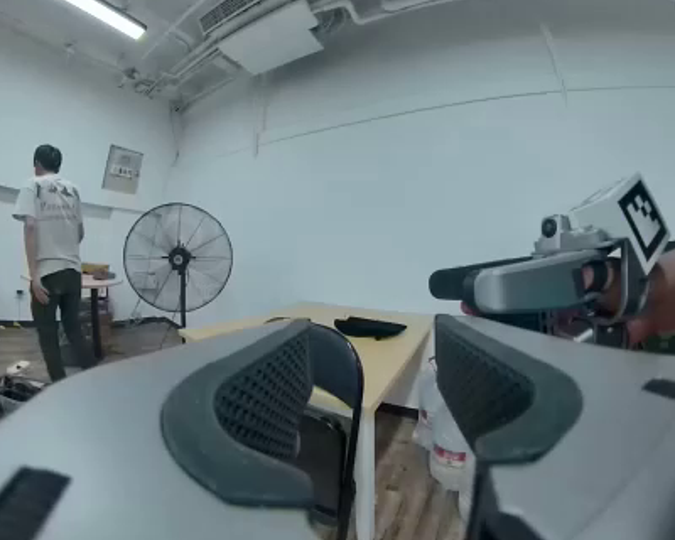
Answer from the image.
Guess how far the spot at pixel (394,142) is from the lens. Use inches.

66.4in

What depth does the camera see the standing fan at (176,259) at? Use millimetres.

1754mm

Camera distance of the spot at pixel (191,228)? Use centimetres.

182.5cm

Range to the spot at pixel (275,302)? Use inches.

92.4in

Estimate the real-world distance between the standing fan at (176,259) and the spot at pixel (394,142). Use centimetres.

181.8cm

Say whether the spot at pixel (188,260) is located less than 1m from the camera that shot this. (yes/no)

no

